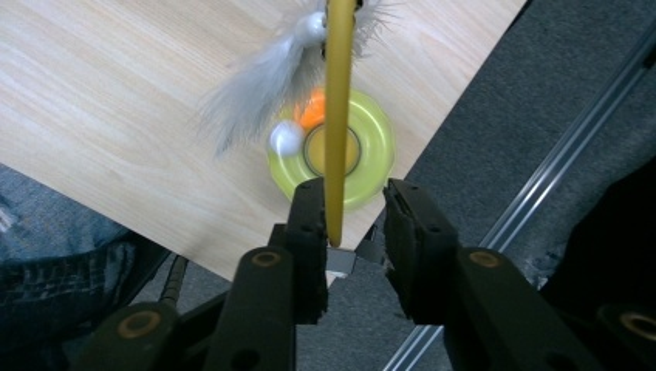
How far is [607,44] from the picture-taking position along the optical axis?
951 mm

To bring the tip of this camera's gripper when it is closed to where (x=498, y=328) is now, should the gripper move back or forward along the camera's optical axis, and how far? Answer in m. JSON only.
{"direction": "back", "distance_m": 0.061}

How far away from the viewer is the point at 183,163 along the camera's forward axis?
260 millimetres

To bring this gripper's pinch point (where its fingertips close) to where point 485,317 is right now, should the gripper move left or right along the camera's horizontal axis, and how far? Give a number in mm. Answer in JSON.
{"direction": "right", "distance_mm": 17}

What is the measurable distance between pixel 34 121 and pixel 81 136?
0.031 metres

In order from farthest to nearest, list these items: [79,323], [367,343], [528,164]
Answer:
[367,343], [528,164], [79,323]

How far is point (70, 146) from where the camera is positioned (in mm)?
247

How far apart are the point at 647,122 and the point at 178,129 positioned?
1334mm

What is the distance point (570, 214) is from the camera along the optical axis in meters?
1.053

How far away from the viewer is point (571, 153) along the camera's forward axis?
1.011 m

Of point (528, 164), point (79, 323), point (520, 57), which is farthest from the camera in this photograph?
point (528, 164)

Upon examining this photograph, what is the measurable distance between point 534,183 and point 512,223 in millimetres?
138

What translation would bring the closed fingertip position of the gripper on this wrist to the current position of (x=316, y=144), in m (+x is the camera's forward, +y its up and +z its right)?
(0.100, 0.032, -0.016)

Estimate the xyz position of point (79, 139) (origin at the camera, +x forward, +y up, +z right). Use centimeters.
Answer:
(24.7, 3.4, -18.4)

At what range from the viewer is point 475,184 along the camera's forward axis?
100.0 cm

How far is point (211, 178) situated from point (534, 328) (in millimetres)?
248

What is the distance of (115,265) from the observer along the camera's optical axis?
0.355 meters

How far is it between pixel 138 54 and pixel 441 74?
0.755ft

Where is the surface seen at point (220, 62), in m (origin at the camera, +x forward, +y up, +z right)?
(0.248, 0.091, -0.079)

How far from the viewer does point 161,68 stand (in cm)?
24.4

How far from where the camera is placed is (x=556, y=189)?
3.378 ft

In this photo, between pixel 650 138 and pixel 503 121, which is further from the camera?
pixel 650 138

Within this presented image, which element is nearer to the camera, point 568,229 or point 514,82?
point 514,82

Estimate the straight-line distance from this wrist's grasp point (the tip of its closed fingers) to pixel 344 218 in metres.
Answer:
0.173

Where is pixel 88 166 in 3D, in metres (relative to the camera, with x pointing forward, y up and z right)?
(0.252, 0.014, -0.180)

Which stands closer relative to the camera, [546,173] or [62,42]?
[62,42]

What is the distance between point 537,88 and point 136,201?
3.492 feet
